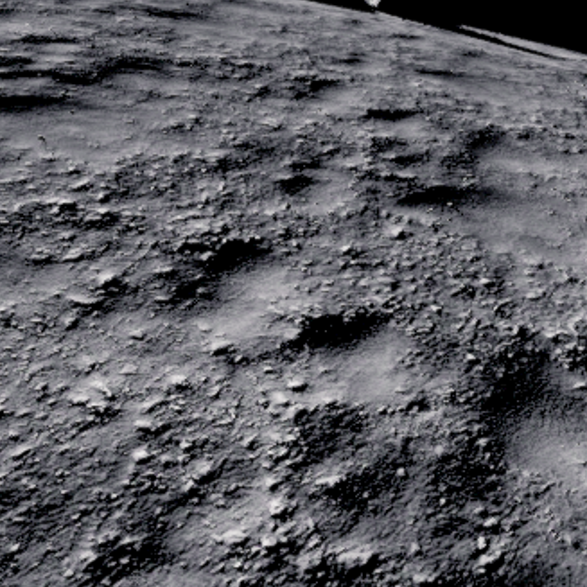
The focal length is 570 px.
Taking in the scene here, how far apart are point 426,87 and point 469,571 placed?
7070 millimetres

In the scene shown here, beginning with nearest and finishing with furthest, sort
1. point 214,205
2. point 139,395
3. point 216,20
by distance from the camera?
point 139,395, point 214,205, point 216,20

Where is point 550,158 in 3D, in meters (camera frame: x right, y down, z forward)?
(2.91, -1.47, 6.63)

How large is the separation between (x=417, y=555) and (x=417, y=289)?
214cm

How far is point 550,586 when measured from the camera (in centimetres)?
237

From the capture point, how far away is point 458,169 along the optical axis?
604 centimetres

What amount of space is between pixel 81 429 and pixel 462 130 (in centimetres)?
572

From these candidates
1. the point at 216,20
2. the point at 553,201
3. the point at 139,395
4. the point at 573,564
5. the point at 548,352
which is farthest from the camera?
the point at 216,20

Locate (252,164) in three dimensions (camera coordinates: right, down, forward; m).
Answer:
(-0.36, -1.14, 5.52)

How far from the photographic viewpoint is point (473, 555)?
247 centimetres

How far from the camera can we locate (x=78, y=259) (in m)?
4.01

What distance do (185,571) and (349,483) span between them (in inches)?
34.8

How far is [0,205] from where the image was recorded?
14.6 feet

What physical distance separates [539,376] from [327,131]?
3.76 meters

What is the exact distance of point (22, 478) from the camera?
2584 mm

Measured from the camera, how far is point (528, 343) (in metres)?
3.83

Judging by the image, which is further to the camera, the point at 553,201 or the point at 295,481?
the point at 553,201

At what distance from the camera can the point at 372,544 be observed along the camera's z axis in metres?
2.47

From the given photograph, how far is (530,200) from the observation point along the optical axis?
5.68m

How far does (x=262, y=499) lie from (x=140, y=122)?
439cm

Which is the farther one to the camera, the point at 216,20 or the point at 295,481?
the point at 216,20

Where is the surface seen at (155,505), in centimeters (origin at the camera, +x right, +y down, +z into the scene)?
(-63, 97, 253)

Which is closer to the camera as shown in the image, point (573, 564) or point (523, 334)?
point (573, 564)
